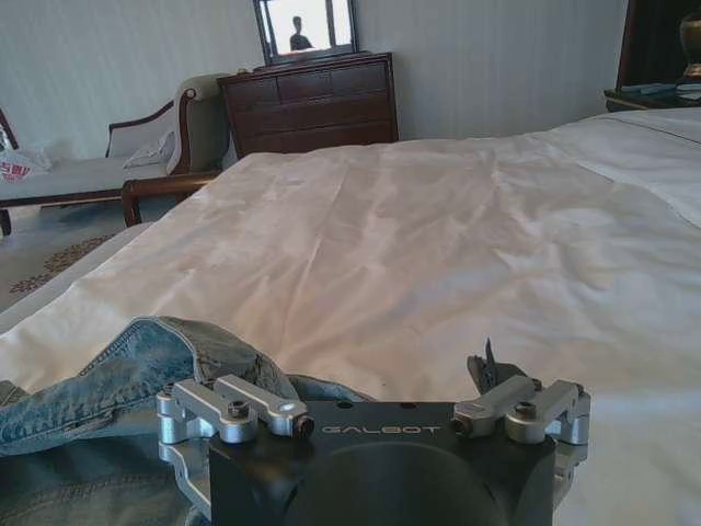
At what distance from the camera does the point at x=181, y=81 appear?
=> 332.7 centimeters.
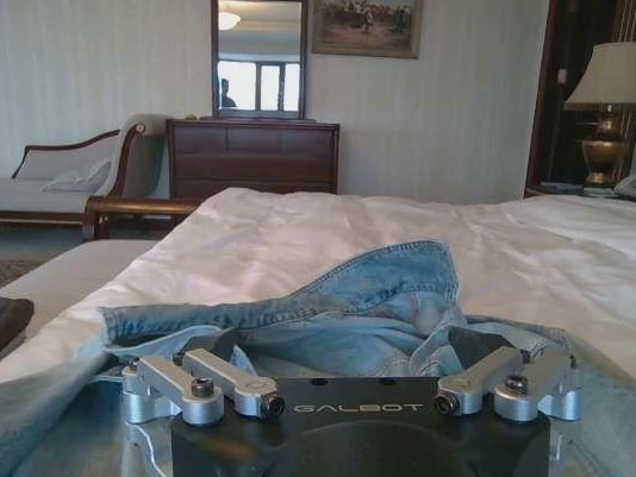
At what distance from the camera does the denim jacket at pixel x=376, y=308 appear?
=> 61.7 centimeters.
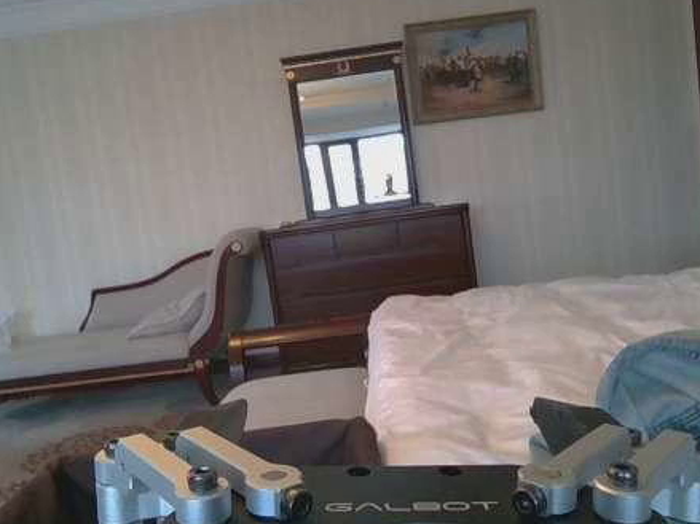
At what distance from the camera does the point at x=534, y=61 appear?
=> 386.5 centimeters.
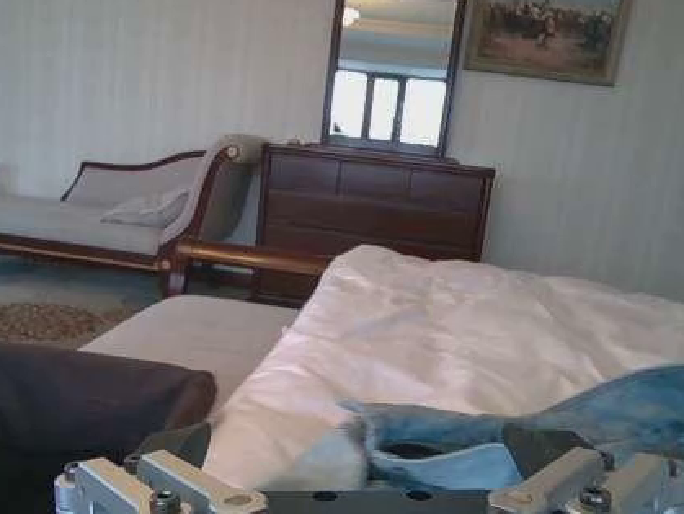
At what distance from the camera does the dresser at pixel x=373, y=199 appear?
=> 326.9 centimeters.
